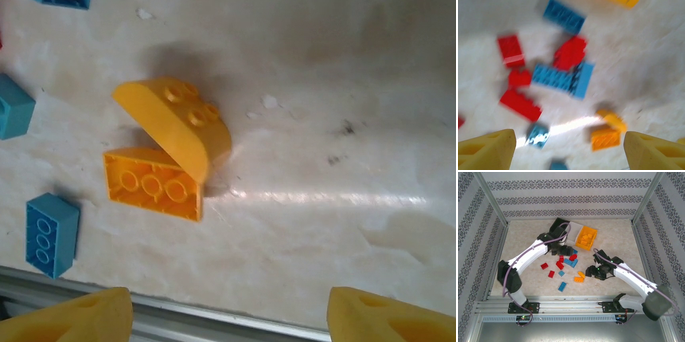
In the gripper frame, how far must I translate up or down so I'm aligned with the curved orange brick at 175,121? Roughly is fine.
Answer:
up: 0.04 metres
How far forward of the tool tip is the curved orange brick at 175,121, along the tool axis? Roughly is fine.
Answer:
0.08 metres
Which way to the curved orange brick at 175,121 from the tool tip, left or right?
Answer:
left
